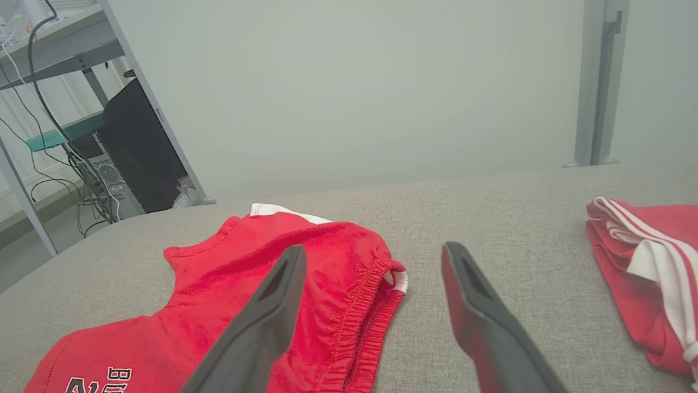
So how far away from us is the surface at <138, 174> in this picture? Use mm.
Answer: 1268mm.
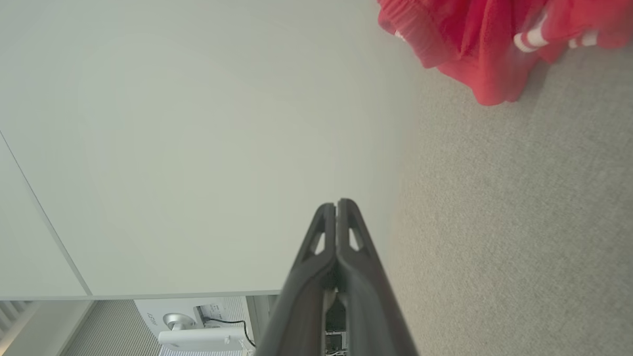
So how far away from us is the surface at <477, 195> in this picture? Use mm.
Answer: 241mm.
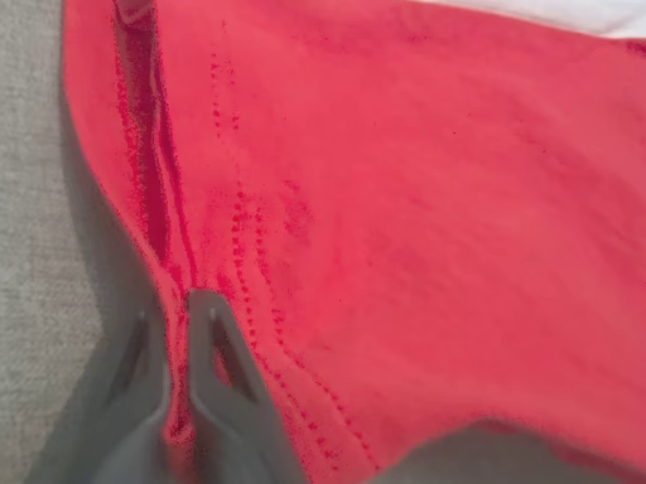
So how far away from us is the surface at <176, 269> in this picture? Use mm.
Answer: 101mm.
